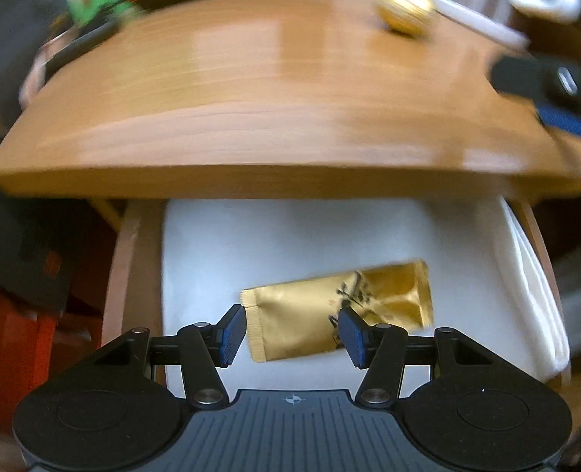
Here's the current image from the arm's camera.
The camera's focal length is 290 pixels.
Query: Find which of the spot at pixel column 154, row 86 and the spot at pixel column 339, row 232 lies farther from the camera.
Result: the spot at pixel column 339, row 232
Query: If I drew a straight line from the white liner @ column 291, row 240 to the spot at pixel column 505, row 373, how long would it be?
Result: 18 cm
Query: Give me the range from the camera to the white liner @ column 291, row 240.
Result: 22 cm
Query: How much larger is the depth of the spot at pixel column 210, row 251 than that of the spot at pixel column 505, row 373?
Result: 16 cm
Query: Measure the straight-line distance from the open drawer @ column 132, row 262 to the spot at pixel column 503, row 142.
Result: 26 cm
Query: Depth to the spot at pixel column 299, row 273, please.
Result: 22 cm
Query: Which is the far one, the open drawer @ column 132, row 262 or the spot at pixel column 503, row 142?
Result: the open drawer @ column 132, row 262
